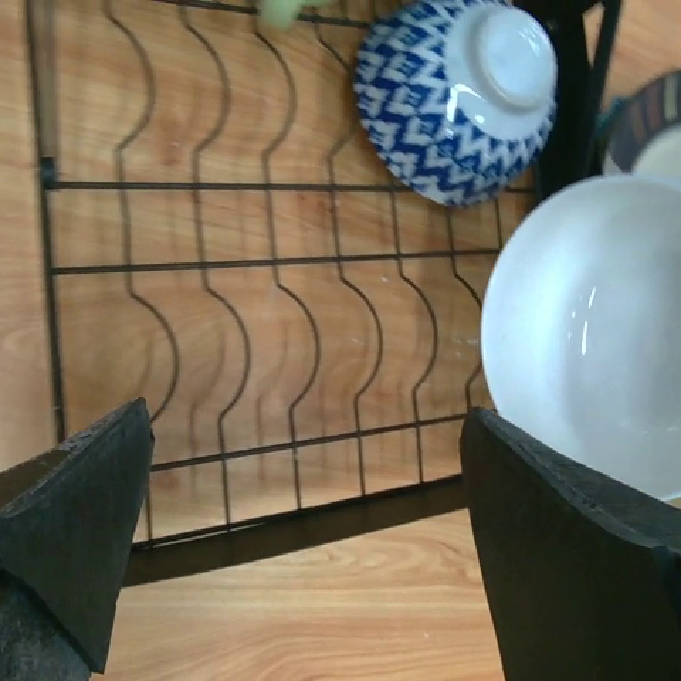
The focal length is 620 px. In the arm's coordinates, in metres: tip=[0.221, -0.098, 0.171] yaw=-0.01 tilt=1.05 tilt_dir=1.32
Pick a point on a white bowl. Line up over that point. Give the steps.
White bowl: at (649, 308)
Where the gripper would land: (175, 414)
Error right in the image ≈ 0.134 m
Error up in the image ≈ 0.039 m
Image right, in the arm's axes = (cos(yaw), sin(yaw)) = (cos(-0.01), sin(-0.01)) = (1.000, -0.010)
Image up, in the arm's axes = (-sin(yaw), cos(yaw)) = (0.010, 1.000)
Move = error right × image right + error up × image up = 0.134 × (1.000, -0.010) + 0.039 × (0.010, 1.000) = (0.134, 0.038) m
Target = tip + move = (0.221, -0.098) + (0.134, 0.038) = (0.355, -0.060) m
Length of the move = √(0.134² + 0.038²) = 0.139 m
Lined up before the move (within 0.02 m)? 0.139 ≥ 0.02, so no
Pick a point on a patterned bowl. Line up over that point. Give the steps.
Patterned bowl: at (457, 57)
Where the gripper would land: (175, 414)
Error right in the image ≈ 0.110 m
Error up in the image ≈ 0.170 m
Image right, in the arm's axes = (cos(yaw), sin(yaw)) = (cos(-0.01), sin(-0.01)) = (1.000, -0.010)
Image up, in the arm's axes = (-sin(yaw), cos(yaw)) = (0.010, 1.000)
Move = error right × image right + error up × image up = 0.110 × (1.000, -0.010) + 0.170 × (0.010, 1.000) = (0.112, 0.169) m
Target = tip + move = (0.221, -0.098) + (0.112, 0.169) = (0.333, 0.071) m
Length of the move = √(0.112² + 0.169²) = 0.203 m
Lined up before the move (within 0.02 m)? 0.203 ≥ 0.02, so no
